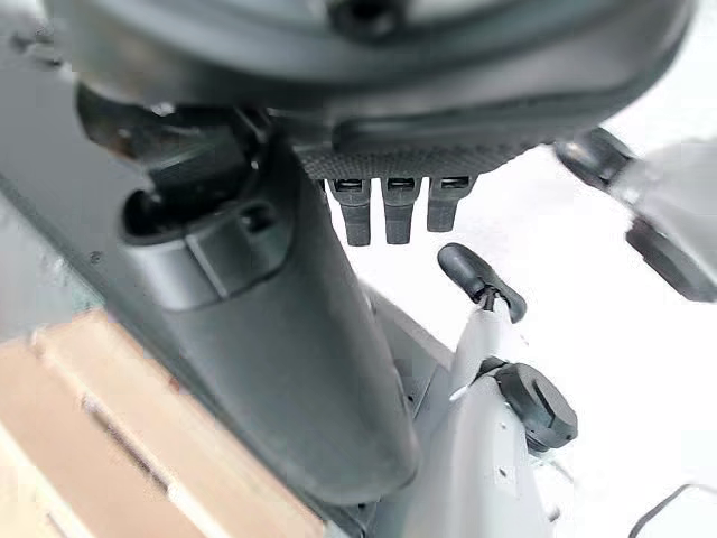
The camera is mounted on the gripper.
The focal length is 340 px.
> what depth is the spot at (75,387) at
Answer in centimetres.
Roughly 35.3 centimetres from the viewpoint.
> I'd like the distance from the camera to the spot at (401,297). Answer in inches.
28.1 inches or so.
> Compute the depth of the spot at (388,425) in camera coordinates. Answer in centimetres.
About 8.1 centimetres from the camera.
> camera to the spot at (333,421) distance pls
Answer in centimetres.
Around 7.1 centimetres.
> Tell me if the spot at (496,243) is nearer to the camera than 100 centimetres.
Yes
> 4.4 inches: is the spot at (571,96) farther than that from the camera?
No
